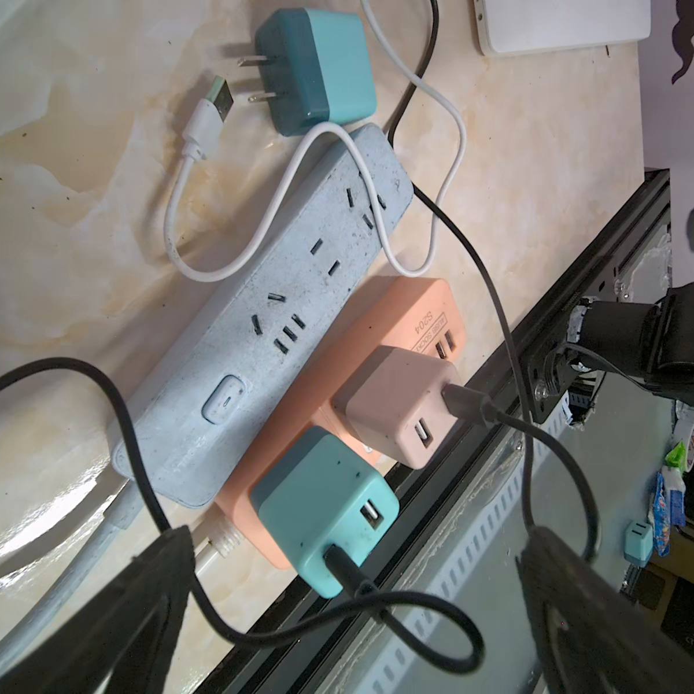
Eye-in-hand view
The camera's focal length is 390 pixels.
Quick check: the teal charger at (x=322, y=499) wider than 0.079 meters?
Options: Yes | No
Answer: No
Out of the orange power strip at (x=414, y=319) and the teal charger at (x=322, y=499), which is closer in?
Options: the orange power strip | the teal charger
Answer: the teal charger
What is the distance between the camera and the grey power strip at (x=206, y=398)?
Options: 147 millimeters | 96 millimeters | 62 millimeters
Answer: 147 millimeters
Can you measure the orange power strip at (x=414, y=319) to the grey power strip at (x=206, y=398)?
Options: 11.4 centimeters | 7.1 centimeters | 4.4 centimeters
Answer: 11.4 centimeters
